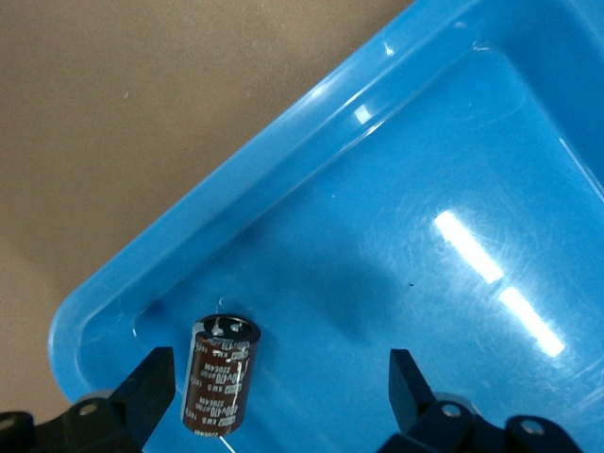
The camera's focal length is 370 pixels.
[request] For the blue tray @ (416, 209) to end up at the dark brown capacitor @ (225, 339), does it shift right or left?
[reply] Left
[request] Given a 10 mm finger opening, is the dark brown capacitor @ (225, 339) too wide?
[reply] Yes
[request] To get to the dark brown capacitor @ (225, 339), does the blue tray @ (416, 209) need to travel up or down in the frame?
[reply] Down
